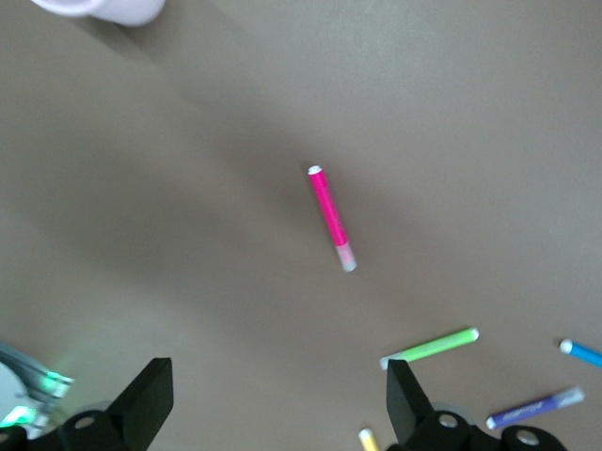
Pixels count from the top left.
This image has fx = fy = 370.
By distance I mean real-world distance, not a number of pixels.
Checking: how far is the spot at pixel (122, 355) from the spot at pixel (525, 258)?
=> about 0.553 meters
how far is the spot at pixel (188, 118) from the spot at pixel (142, 36) in real life
=> about 0.087 meters
Which of these two is further from the camera: the spot at pixel (525, 258), the spot at pixel (349, 401)?
=> the spot at pixel (349, 401)
depth check: the spot at pixel (474, 304) vs the spot at pixel (142, 36), which is farther
=> the spot at pixel (474, 304)
I need the actual distance from the spot at pixel (474, 304) to the spot at pixel (349, 401), not the on-screen one.
=> about 0.230 meters
Looking at this photo, would you say the spot at pixel (188, 118) is nearer to the camera than the spot at pixel (122, 355)? True or false?
=> true
Give the depth of the spot at pixel (480, 215) relative to the camera.
=> about 0.413 meters
